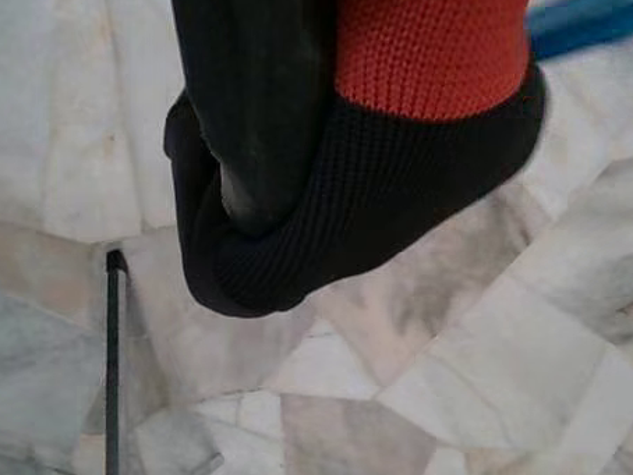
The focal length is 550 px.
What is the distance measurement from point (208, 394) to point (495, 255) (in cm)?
50.6

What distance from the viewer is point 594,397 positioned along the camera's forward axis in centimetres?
90.7

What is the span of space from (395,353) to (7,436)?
69.4cm

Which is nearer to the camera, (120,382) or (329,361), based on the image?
(120,382)

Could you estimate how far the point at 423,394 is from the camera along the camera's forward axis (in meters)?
0.91

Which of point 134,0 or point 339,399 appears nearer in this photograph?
point 134,0

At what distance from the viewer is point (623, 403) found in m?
0.91

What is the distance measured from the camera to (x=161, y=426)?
0.94 meters

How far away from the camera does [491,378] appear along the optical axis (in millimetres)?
894

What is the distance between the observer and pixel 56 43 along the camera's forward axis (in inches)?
27.98

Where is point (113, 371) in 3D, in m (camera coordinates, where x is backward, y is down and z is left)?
(-0.719, 0.176, 0.267)

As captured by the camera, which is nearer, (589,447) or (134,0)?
(134,0)

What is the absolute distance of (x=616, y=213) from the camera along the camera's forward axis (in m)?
0.79

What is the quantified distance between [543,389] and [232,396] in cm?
50.8

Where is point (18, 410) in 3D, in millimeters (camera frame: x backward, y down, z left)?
(-926, 297, 512)

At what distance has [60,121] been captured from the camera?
74.7 cm

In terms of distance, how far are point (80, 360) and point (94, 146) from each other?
0.36 meters

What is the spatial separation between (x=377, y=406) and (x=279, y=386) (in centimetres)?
16.5

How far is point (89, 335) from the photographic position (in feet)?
2.86

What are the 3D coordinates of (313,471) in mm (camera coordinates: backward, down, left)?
(-970, 417, 6)

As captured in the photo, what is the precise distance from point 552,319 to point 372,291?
278 mm
